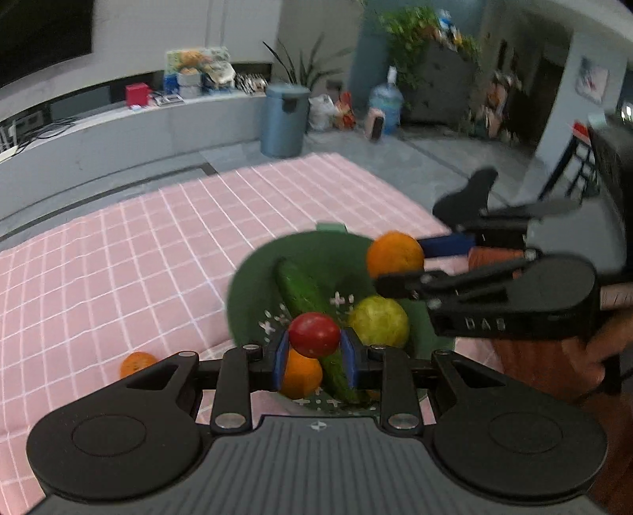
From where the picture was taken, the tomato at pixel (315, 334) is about 14.5cm away.
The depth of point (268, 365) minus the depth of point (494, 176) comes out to -41.9cm.
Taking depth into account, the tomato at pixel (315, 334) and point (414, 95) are 272.3cm apart.
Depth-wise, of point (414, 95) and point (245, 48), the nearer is point (245, 48).
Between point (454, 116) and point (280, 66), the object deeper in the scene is point (454, 116).
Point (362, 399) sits 23.9cm from the camera.
